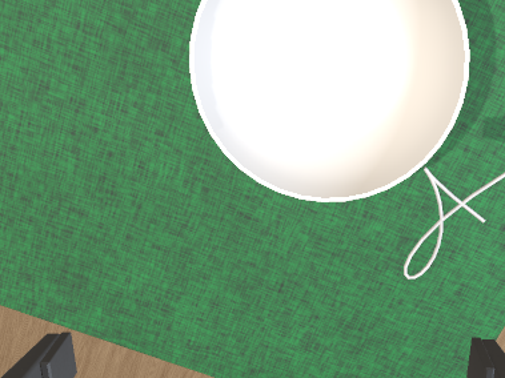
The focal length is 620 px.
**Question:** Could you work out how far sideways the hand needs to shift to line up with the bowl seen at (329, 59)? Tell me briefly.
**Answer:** 0.8 inches to the right, roughly.

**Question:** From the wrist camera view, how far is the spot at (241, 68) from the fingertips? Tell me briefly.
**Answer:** 12.6 inches, roughly.

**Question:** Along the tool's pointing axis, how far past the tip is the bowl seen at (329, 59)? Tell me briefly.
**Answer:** About 12.8 inches along the axis.

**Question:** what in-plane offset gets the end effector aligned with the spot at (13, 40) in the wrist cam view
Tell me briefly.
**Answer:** 8.2 inches to the left and 1.9 inches up.

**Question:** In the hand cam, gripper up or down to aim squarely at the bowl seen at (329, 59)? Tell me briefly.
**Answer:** In the picture, up.

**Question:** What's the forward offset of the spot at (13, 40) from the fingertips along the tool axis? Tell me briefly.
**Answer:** Estimated 13.2 inches.

